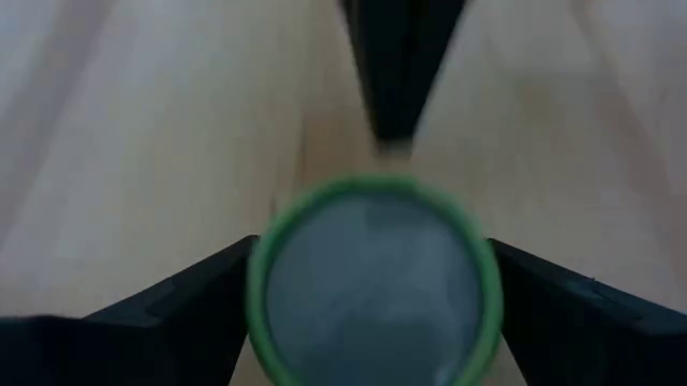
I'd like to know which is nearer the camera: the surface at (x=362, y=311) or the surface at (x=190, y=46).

surface at (x=362, y=311)

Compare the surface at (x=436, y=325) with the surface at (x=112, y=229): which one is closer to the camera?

surface at (x=436, y=325)

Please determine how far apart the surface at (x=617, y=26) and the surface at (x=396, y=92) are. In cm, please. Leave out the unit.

16.1

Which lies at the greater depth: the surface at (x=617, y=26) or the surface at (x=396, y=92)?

surface at (x=617, y=26)

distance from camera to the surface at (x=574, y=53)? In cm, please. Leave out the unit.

17.1

